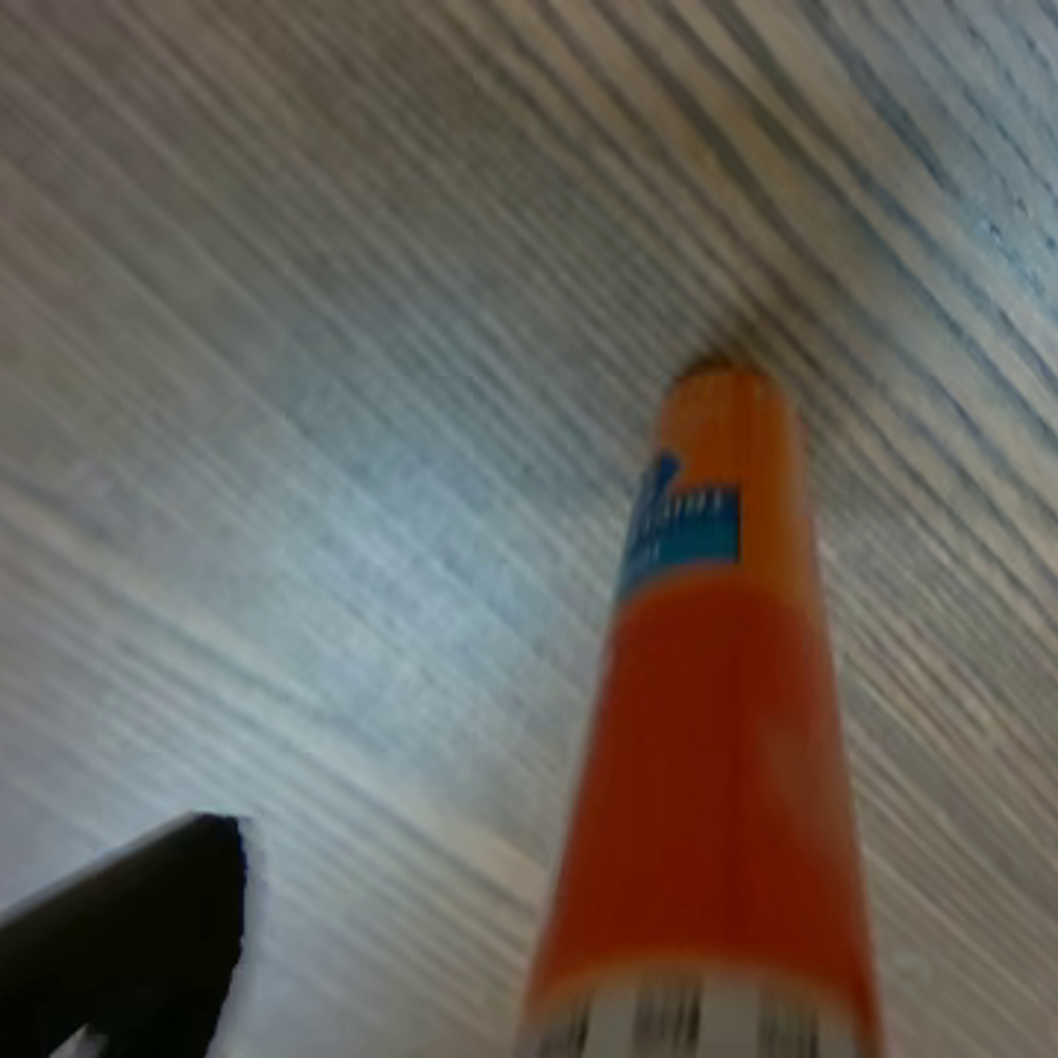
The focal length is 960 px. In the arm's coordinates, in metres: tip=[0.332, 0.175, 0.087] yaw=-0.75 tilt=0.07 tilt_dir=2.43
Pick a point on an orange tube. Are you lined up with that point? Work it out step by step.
Orange tube: pixel (703, 953)
Going straight down, the gripper lands at: (695, 491)
Offset right in the image ≈ 0.006 m
Offset up in the image ≈ 0.017 m (measured in the arm's xy plane; from this camera angle, the point appears below the landing spot)
Image right, in the arm's axes = (cos(yaw), sin(yaw)) = (cos(-0.75), sin(-0.75)) = (0.732, -0.682)
Image up, in the arm's axes = (-sin(yaw), cos(yaw)) = (0.682, 0.732)
Move = offset right · image right + offset up · image up = 0.006 · (0.732, -0.682) + 0.017 · (0.682, 0.732) = (0.016, 0.008) m
New position = tip + move = (0.332, 0.175) + (0.016, 0.008) = (0.348, 0.183) m
Length of the move = √(0.016² + 0.008²) = 0.018 m
Lined up (within 0.02 m)? 0.018 < 0.02, so yes
